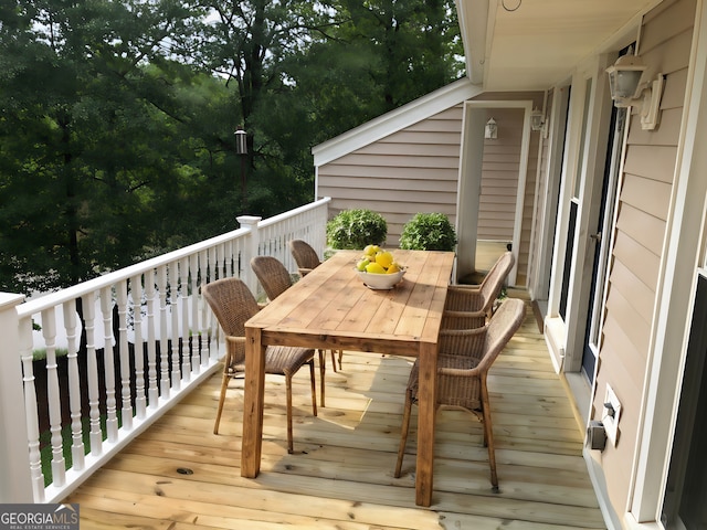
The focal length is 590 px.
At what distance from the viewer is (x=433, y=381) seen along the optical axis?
8.32ft

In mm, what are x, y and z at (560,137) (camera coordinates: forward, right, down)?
(5457, 1902, -1172)

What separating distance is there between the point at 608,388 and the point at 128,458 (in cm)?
235

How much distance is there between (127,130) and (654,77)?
1195 centimetres

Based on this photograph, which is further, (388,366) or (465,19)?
(388,366)

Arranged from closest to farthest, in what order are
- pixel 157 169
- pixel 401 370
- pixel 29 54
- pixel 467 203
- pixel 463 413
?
pixel 463 413 < pixel 401 370 < pixel 467 203 < pixel 29 54 < pixel 157 169

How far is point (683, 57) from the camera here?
2.10 metres

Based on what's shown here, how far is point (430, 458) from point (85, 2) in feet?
41.3

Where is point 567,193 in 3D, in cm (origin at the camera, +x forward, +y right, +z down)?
(461, 166, -55)

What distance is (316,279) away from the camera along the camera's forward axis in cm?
366

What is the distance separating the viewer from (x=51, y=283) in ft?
39.8

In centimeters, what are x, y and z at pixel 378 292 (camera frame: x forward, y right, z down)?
(338, 14, 15)

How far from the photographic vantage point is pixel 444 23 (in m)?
14.3

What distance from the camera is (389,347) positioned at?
102 inches

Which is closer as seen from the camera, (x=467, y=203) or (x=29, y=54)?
(x=467, y=203)

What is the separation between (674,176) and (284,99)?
11.9 meters

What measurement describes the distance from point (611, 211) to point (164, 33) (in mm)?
11942

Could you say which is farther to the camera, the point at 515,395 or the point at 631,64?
the point at 515,395

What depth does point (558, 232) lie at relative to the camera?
4.77m

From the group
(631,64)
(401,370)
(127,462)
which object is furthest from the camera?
(401,370)

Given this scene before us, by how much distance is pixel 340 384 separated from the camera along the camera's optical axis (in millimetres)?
3943

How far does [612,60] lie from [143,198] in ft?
37.9

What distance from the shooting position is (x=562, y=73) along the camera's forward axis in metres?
5.04
